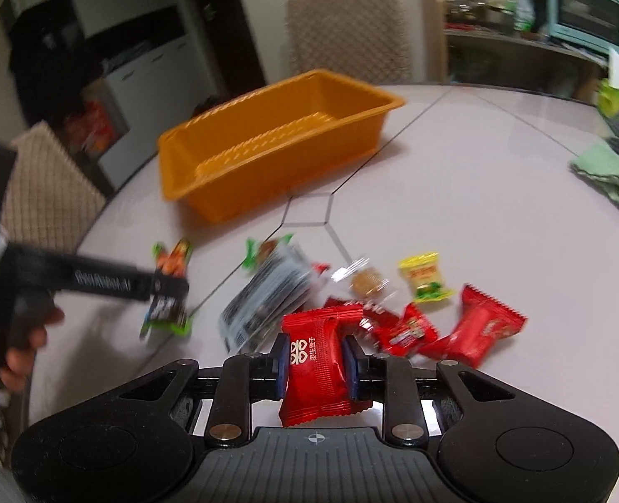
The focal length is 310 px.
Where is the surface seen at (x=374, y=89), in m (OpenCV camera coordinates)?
(0.077, -0.198, 0.334)

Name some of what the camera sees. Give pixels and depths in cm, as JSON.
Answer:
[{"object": "red snack packet", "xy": [317, 375], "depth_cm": 11.8}]

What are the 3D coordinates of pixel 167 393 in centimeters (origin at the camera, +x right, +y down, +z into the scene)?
(-3.7, 3.6, 6.8)

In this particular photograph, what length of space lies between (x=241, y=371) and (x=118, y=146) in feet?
7.80

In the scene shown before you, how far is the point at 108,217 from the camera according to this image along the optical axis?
41.2 centimetres

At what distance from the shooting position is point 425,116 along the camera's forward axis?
40.3cm

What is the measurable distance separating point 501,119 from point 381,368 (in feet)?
1.49

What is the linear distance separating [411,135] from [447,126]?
0.06m

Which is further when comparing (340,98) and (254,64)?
(254,64)

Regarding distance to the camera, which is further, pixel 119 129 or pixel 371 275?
pixel 119 129

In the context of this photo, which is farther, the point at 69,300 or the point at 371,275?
the point at 69,300

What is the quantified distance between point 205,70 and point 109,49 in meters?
1.15

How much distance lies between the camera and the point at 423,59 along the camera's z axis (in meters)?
1.10

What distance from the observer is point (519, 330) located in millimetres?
162

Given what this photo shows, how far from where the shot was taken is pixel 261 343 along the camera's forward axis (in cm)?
21.4

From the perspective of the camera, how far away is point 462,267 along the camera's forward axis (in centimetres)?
22.6

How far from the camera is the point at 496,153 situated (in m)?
0.32

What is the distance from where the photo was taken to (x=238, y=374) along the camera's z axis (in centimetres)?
8.1
